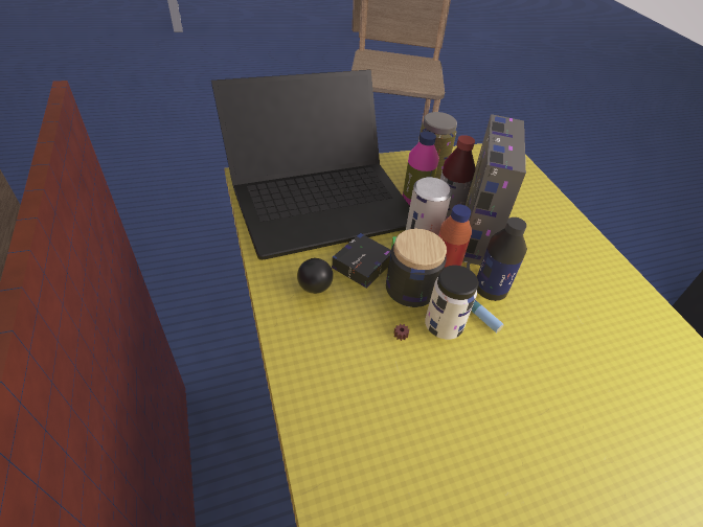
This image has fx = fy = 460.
Q1. Let me know the depth of the jar at column 451, row 301. Roughly is fine.
A1. 25 inches, roughly.

Q2. Is the bottle at column 456, row 234 nearer than 60 inches to the camera or not?
A2. yes

Q3. Less than 60 inches from the camera: is that where the box at column 495, row 183 is?
A3. yes

Q4. What's the as-the-crow-flies distance from the jar at column 451, row 301 to the box at column 495, row 183? Roughly is fine.
A4. I get 8 inches.

Q5. Would you say pixel column 528, row 216 is behind pixel column 626, row 299, depth-wise, from the camera's view?
A5. yes

Q6. how far past pixel column 474, row 265 is pixel column 130, row 124, depth-wise
Roughly is fine.
A6. by 68 inches

